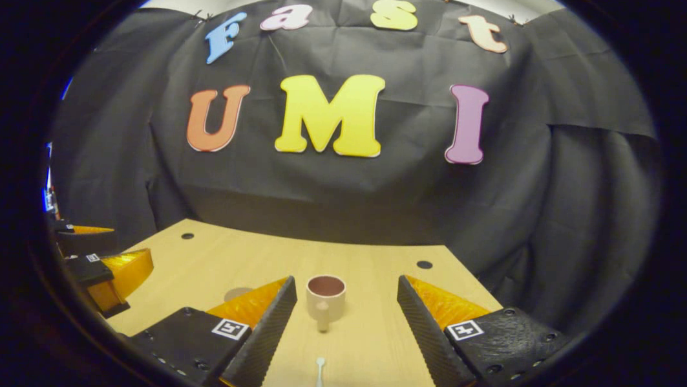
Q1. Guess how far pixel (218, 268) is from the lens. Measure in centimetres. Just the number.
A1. 46.6

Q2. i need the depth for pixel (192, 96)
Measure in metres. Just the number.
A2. 0.630

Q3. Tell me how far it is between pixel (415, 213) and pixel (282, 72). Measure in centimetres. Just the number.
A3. 74.8

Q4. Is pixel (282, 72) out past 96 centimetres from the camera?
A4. No.

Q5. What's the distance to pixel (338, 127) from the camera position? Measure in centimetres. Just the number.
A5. 62.7

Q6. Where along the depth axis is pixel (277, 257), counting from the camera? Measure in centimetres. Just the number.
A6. 58.8

